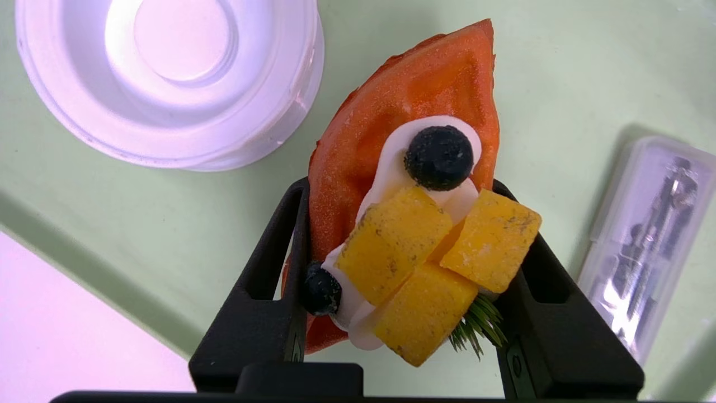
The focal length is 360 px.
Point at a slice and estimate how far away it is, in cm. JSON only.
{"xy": [485, 255], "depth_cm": 8.1}
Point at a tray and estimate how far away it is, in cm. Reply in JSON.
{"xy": [147, 233], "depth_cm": 16.5}
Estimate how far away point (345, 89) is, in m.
0.161
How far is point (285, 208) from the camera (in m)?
0.118
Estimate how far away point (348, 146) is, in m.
0.109
